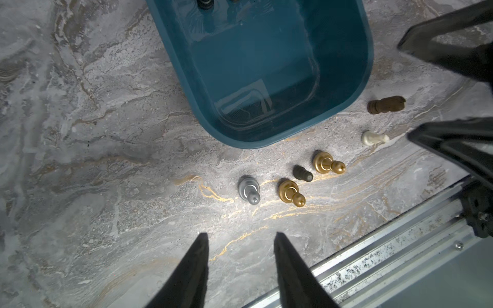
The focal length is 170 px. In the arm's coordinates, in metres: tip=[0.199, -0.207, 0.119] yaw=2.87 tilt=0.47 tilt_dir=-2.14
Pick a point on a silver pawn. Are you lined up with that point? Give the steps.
Silver pawn: pixel (249, 189)
Spot straight below the gripper: (229, 189)
Error right in the image ~ 0.021 m
Error up in the image ~ 0.004 m
Image right, in the arm's axes = (cos(yaw), sin(yaw)) = (cos(2.87), sin(2.87)) = (-0.963, 0.268)
Image up, in the arm's axes = (-sin(yaw), cos(yaw)) = (-0.268, -0.963)
Move = error right * image right + error up * image up = 0.021 * (-0.963, 0.268) + 0.004 * (-0.268, -0.963) = (-0.021, 0.002) m
New position = tip + move = (0.199, -0.207) + (-0.021, 0.002) = (0.178, -0.205) m
Distance to move = sqrt((-0.021)**2 + 0.002**2) = 0.021 m
Lined up (within 0.02 m)? 0.021 >= 0.02, so no
